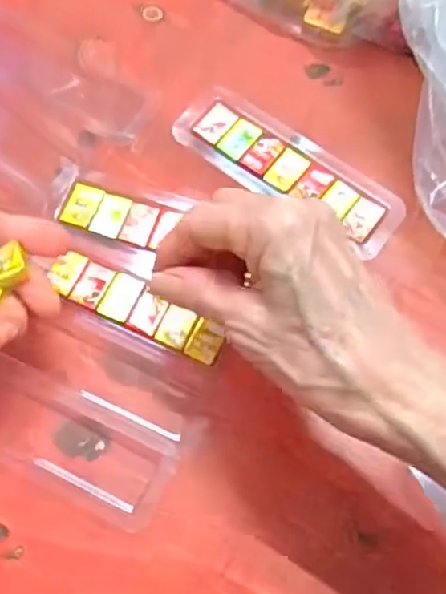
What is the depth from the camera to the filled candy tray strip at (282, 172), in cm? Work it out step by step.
Edge pixels: (185, 109), (391, 235)
Physical span parallel to the image plane ≈ 13.9 cm
Apparent span = √((391 - 185)² + (235 - 109)²) = 241 px
Focal length ≈ 620 px
Distance = focal length · physical span / apparent span = 620 · 13.9 / 241 = 35.8 cm
